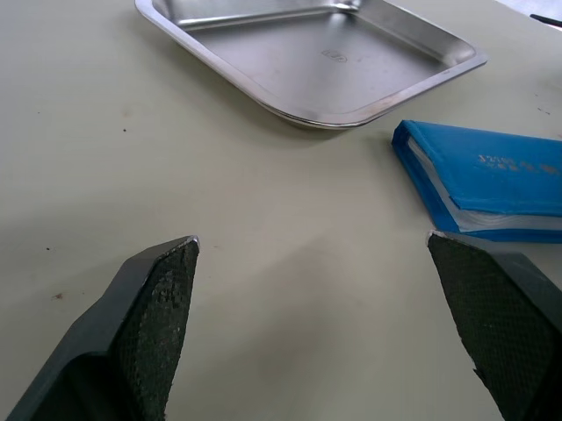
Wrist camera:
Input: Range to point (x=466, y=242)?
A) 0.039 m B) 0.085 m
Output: B
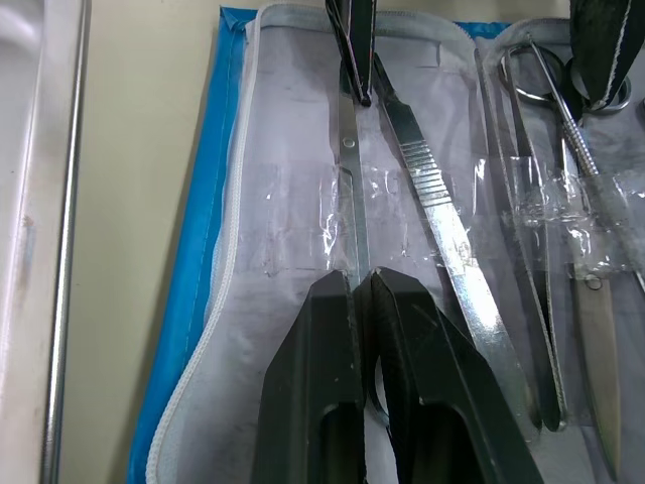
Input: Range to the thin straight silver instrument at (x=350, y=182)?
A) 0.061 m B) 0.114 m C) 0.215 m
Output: B
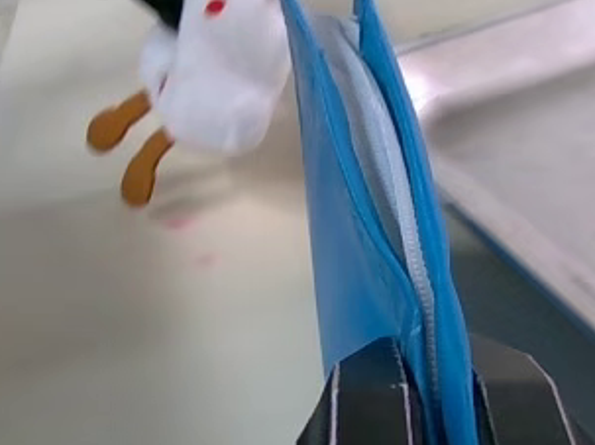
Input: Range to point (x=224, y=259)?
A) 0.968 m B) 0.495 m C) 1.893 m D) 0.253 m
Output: D
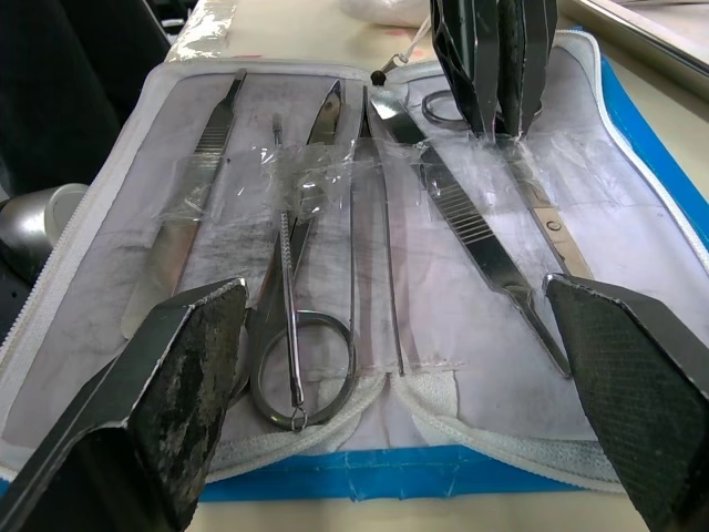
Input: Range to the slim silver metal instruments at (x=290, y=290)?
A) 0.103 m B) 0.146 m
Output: A
